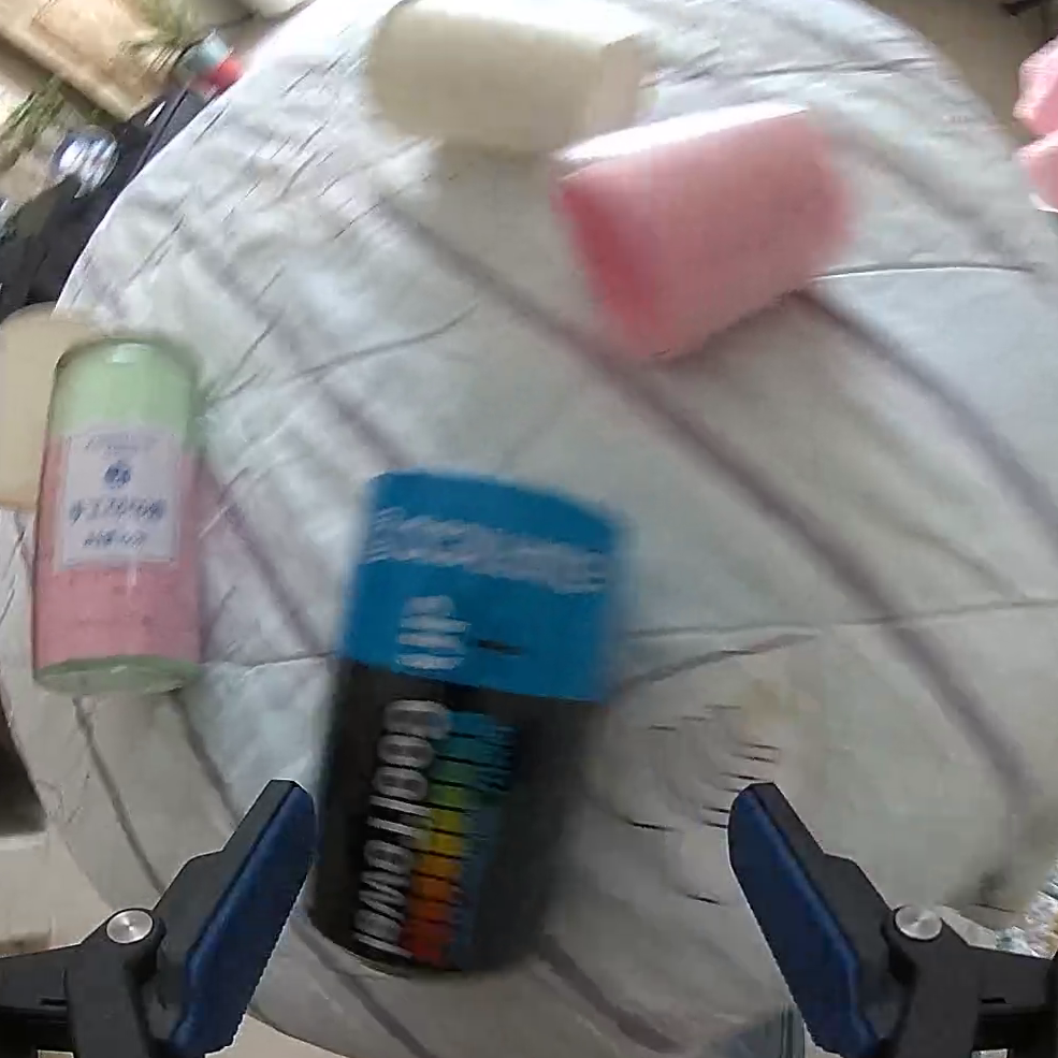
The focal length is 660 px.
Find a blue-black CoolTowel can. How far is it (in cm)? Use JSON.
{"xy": [479, 616], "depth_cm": 13.2}
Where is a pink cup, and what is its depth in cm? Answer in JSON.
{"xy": [700, 218], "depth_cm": 13.1}
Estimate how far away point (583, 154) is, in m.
0.138
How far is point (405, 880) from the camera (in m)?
0.128
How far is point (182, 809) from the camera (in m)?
0.229
